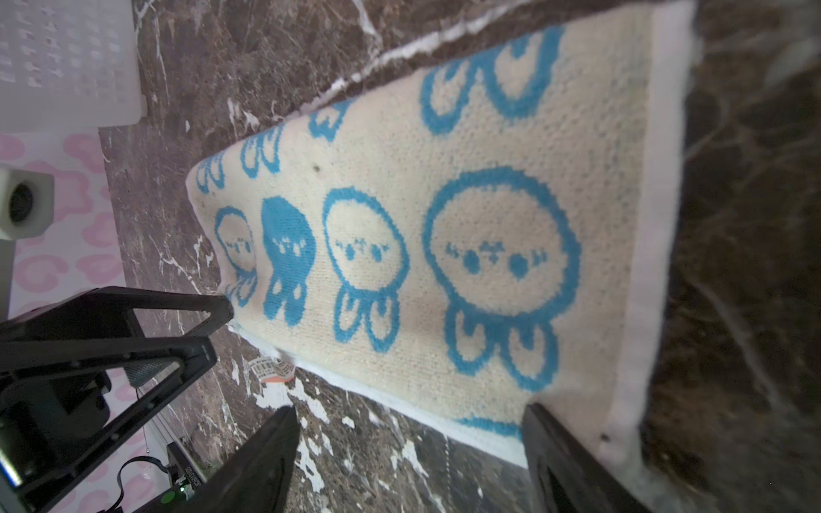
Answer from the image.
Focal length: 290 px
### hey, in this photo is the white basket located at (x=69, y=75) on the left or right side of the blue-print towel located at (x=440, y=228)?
Left.

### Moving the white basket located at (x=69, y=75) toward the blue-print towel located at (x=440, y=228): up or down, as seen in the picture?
Down.

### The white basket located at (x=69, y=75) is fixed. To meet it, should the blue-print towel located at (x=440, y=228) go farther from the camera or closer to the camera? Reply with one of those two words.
Farther.

